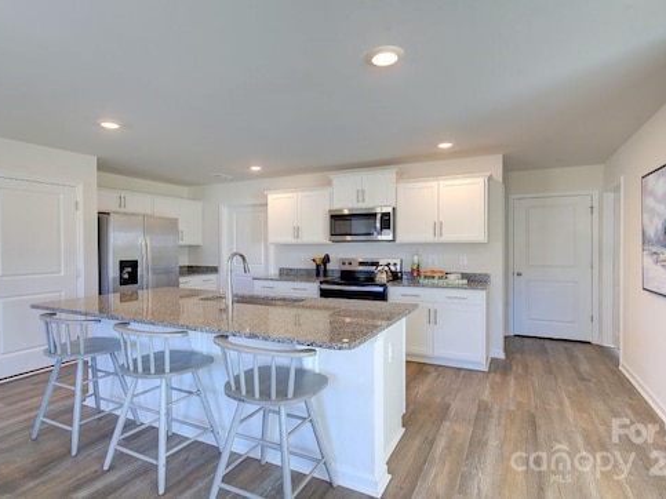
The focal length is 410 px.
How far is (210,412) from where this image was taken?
7.75 ft

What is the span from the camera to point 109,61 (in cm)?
205

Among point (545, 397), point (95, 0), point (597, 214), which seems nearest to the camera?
point (95, 0)

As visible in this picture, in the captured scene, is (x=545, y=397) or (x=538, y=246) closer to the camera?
(x=545, y=397)

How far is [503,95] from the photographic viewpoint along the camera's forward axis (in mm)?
2639

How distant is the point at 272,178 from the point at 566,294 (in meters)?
4.10

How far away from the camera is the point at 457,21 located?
69.8 inches

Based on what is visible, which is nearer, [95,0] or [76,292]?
[95,0]

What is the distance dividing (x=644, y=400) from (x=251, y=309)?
3163 millimetres

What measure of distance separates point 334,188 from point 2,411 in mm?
3705

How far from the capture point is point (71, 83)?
231cm

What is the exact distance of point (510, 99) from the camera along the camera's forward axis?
107 inches

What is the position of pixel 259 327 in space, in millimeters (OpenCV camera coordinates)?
(-367, 387, 1999)

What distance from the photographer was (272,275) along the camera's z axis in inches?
225

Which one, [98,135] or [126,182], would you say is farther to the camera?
[126,182]

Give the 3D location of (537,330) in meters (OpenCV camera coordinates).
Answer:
(2.64, 1.05, 5.42)

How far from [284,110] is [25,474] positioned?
2.69m

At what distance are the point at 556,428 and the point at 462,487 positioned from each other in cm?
108

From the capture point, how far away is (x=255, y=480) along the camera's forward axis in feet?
7.00

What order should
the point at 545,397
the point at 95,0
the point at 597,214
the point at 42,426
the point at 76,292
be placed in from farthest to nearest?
the point at 597,214
the point at 76,292
the point at 545,397
the point at 42,426
the point at 95,0

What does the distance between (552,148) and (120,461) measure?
4394 millimetres

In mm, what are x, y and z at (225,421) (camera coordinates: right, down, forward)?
(-673, 1067, 2490)

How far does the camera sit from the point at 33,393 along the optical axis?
10.7ft
